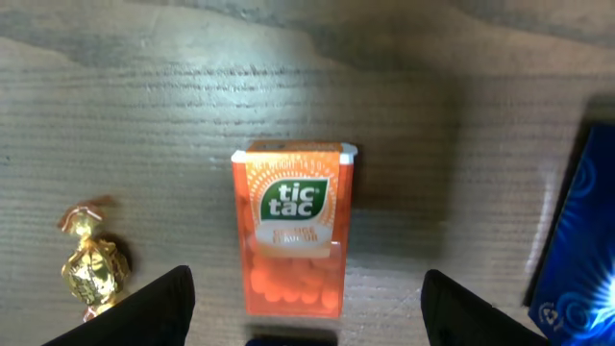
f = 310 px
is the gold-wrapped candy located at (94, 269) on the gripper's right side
No
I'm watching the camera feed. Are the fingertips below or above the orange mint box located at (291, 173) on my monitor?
In the photo, the fingertips are below the orange mint box located at (291, 173).
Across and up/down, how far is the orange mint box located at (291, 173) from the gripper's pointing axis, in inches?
It's 0.2 inches left and 1.2 inches up.
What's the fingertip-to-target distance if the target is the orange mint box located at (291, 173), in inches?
About 1.4 inches straight-line.
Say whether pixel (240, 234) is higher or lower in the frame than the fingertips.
Pixel (240, 234) is higher in the frame.
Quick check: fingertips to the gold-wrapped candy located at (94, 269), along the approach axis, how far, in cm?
It's 1.4 centimetres.
